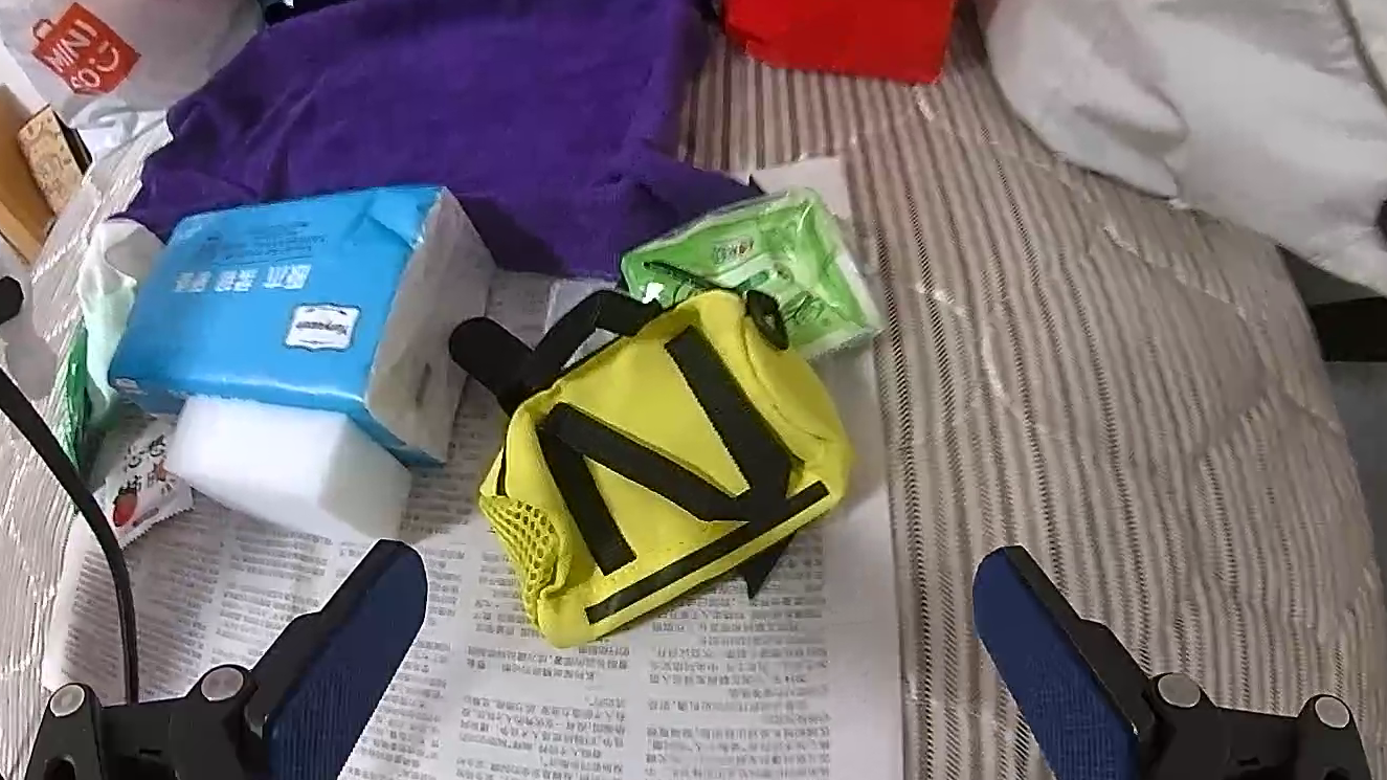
To widen the gap between the tissue pack at (335, 299) and the green wipes pack at (778, 243) by nudging only the green wipes pack at (778, 243), which side of the green wipes pack at (778, 243) do you touch, left or right, in the camera's view?
(A) left
(B) right
=> A
If the photo were rotated 180 degrees, would the yellow pouch at (649, 465) be to the left or right of the tissue pack at (335, 299)?
(A) left
(B) right
=> A
